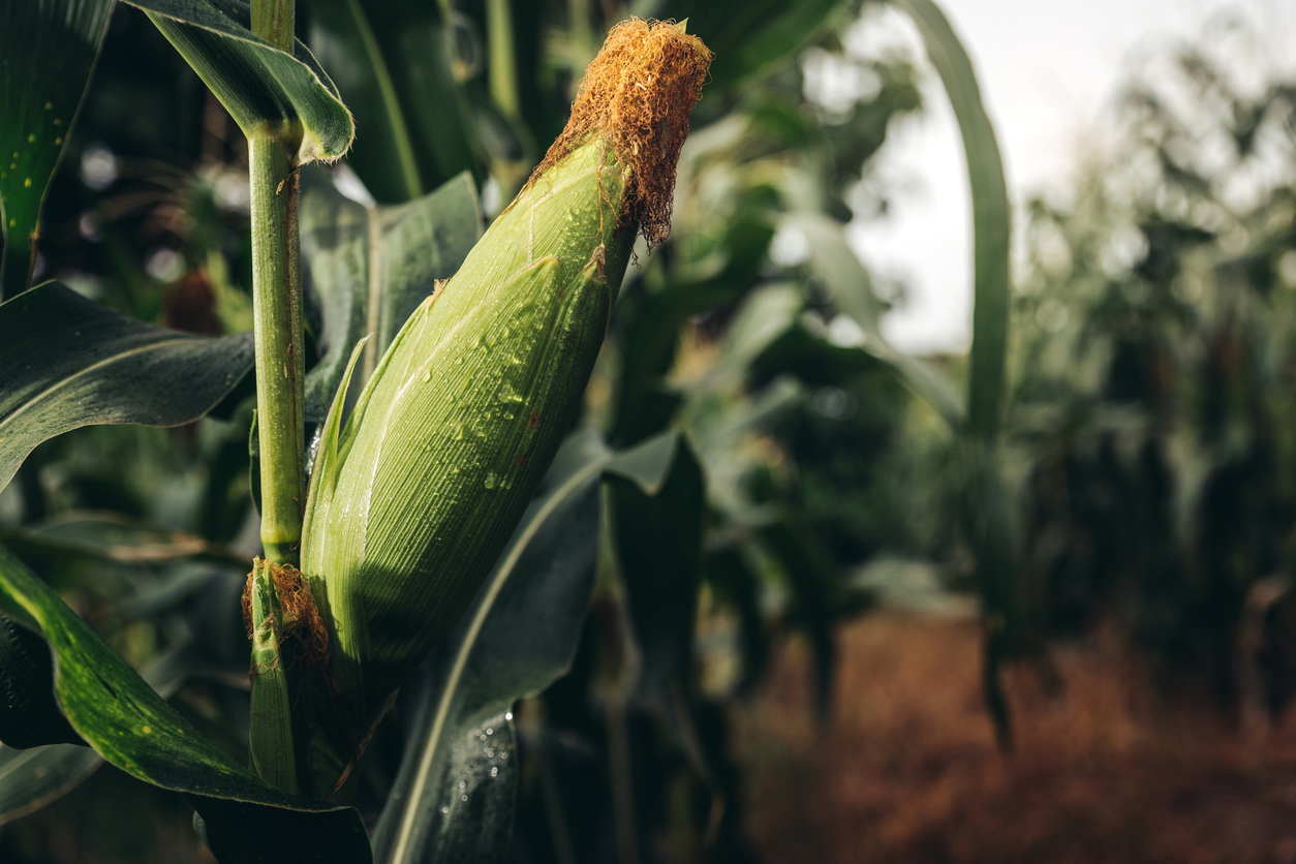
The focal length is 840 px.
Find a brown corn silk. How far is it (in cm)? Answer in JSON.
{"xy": [638, 114], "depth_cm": 26.7}
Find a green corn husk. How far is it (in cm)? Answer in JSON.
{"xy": [483, 395], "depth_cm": 25.1}
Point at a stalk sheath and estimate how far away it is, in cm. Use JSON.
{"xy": [279, 347], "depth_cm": 25.7}
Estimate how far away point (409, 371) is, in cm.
25.5
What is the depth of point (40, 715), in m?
0.254
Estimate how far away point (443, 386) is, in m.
0.251
